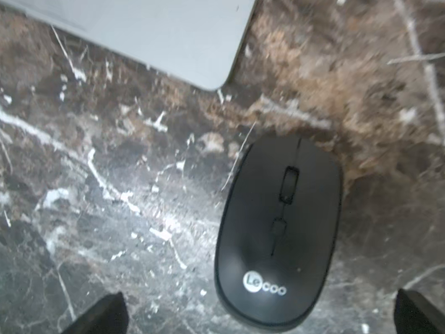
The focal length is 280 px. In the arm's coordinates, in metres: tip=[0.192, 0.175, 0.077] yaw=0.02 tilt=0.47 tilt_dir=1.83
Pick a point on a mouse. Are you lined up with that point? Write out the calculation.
Mouse: at (278, 233)
Where the gripper would land: (272, 259)
Offset right in the picture ≈ 0.003 m
Offset up in the picture ≈ 0.011 m
Picture right, in the arm's axes = (cos(yaw), sin(yaw)) = (cos(0.02), sin(0.02)) = (1.000, 0.020)
Picture up, in the arm's axes = (-sin(yaw), cos(yaw)) = (-0.020, 1.000)
Move = offset right × picture right + offset up × picture up = 0.003 × (1.000, 0.020) + 0.011 × (-0.020, 1.000) = (0.003, 0.011) m
Target = tip + move = (0.192, 0.175) + (0.003, 0.011) = (0.195, 0.186) m
Length of the move = √(0.003² + 0.011²) = 0.011 m
Lined up (within 0.02 m)? 0.011 < 0.02, so yes
